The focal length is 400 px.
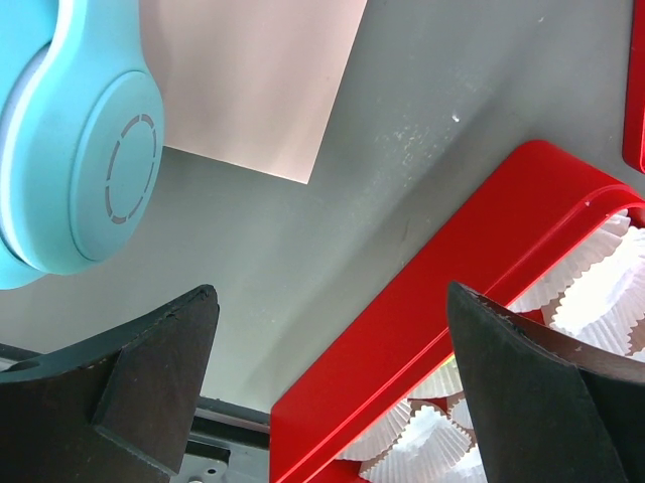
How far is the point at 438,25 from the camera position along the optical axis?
159 millimetres

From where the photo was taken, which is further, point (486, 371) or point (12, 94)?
point (486, 371)

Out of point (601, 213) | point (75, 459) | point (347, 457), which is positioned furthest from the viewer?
point (347, 457)

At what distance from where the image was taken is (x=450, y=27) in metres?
0.16

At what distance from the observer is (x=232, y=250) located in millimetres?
205

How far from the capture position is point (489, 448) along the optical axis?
4.24 inches

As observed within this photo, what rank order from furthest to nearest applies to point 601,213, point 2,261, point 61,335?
point 61,335 > point 601,213 > point 2,261

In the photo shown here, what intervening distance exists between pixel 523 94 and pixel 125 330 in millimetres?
183

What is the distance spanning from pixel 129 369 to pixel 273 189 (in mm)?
118

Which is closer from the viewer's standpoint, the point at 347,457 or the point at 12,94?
the point at 12,94

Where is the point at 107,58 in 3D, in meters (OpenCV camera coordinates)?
(-0.055, -0.046, 0.097)

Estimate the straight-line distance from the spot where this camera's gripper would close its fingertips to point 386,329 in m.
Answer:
0.07

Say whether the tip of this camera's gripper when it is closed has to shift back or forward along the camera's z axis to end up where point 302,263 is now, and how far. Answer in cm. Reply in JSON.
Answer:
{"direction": "forward", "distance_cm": 6.4}

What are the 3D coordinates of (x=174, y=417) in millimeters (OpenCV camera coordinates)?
(-43, 49, 110)

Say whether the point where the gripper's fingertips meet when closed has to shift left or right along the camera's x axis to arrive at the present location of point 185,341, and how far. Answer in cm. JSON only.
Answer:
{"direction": "left", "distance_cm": 4.4}

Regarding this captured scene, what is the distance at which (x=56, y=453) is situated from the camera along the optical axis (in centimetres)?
6.6

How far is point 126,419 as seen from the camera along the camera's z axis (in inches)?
3.33

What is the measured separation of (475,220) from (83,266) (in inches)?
6.22

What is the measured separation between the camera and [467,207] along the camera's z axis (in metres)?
0.20

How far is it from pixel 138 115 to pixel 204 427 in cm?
24.5

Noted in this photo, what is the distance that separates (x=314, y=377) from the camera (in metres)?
0.24

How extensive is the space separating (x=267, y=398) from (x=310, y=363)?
4.4cm

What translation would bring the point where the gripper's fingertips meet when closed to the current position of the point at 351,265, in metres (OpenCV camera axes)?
(0.012, -0.007, 0.067)

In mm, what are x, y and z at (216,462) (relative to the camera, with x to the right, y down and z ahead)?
(-84, 165, 291)

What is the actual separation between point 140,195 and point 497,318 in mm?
116

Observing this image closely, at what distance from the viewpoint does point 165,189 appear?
185mm
